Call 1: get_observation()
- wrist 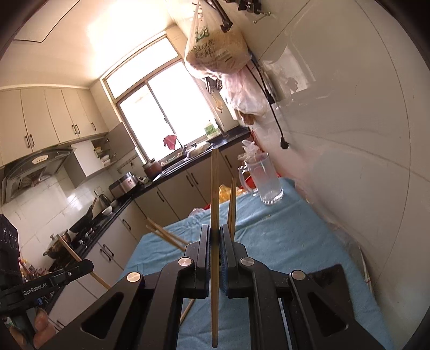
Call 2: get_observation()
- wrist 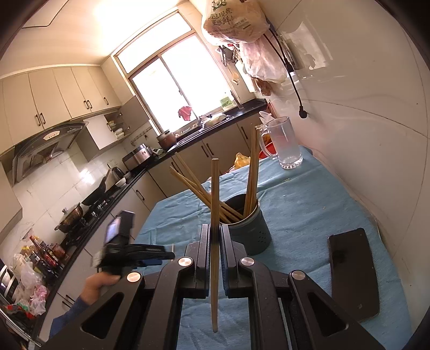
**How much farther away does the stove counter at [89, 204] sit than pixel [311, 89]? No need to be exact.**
Approximately 84 centimetres.

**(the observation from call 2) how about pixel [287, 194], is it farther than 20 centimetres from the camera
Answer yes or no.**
yes

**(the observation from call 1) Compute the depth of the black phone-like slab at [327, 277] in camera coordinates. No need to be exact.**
Approximately 20 centimetres.

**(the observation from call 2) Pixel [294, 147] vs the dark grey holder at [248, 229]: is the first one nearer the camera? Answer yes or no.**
no

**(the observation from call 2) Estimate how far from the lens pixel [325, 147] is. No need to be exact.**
It's about 55 centimetres away.

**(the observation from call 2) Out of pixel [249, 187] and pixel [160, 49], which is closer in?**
Closer: pixel [249, 187]

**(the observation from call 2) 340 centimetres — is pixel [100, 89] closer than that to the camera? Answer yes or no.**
yes

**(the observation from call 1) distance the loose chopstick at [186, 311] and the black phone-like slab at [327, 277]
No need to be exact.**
Close to 30 centimetres.

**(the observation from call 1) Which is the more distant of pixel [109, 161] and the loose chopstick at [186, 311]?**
It would be pixel [109, 161].

